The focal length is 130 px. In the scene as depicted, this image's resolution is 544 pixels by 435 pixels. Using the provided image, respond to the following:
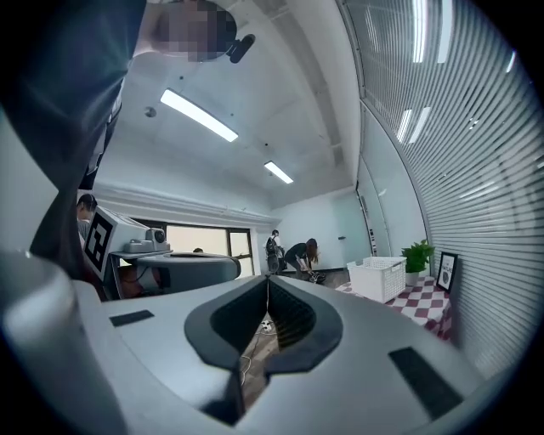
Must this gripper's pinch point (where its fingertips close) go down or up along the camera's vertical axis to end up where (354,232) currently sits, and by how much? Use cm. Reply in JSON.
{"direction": "down", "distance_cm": 46.9}

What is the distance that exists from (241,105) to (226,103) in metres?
0.275

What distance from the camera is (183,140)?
216.1 cm

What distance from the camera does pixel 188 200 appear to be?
6.923 feet

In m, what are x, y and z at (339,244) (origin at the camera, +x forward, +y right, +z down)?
(3.612, 2.126, 0.902)

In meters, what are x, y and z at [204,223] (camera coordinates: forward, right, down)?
(2.736, -1.505, 0.184)

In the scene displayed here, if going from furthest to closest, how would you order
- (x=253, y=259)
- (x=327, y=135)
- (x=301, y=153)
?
(x=253, y=259) → (x=301, y=153) → (x=327, y=135)

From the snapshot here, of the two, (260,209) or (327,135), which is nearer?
(327,135)

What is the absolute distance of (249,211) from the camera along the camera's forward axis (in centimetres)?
340.4

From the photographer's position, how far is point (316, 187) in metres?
4.256

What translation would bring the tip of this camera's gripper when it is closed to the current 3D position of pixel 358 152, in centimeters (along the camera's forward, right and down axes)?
(172.7, 152.6, -113.5)

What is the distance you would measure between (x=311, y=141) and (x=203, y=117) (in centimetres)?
259.1

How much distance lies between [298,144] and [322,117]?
0.898 meters

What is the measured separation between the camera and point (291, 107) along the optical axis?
6.627ft

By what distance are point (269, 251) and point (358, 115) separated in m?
3.207

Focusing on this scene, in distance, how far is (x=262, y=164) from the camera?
3524mm

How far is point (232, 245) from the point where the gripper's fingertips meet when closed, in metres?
3.787

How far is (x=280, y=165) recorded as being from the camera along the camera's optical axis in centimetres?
371.6

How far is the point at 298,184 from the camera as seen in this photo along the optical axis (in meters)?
4.630

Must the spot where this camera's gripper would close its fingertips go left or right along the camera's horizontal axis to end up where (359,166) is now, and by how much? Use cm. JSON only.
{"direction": "right", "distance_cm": 182.2}

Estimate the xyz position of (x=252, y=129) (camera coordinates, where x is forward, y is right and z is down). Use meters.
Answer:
(2.397, -0.368, -1.801)

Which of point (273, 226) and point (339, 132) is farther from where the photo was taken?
point (273, 226)

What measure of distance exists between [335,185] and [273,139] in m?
2.504

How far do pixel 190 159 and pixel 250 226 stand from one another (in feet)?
8.363

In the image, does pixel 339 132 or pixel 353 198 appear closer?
pixel 339 132

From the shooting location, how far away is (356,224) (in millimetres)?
3414

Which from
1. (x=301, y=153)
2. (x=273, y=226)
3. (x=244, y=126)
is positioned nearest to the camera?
(x=244, y=126)
